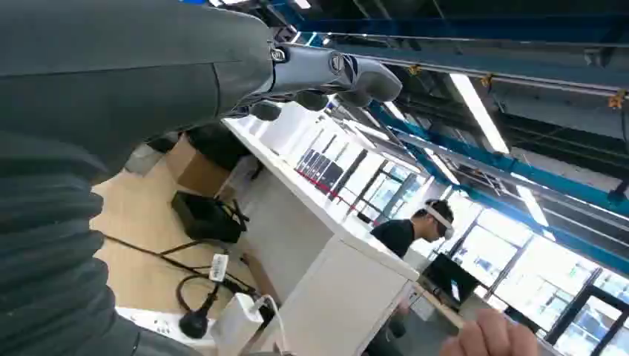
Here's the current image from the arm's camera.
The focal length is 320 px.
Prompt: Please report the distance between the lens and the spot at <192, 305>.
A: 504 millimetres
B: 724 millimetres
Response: A

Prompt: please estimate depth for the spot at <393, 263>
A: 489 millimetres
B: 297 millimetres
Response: A

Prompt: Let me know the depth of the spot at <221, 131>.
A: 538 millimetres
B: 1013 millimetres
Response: B

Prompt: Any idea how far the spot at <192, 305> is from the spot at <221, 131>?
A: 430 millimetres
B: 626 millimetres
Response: B

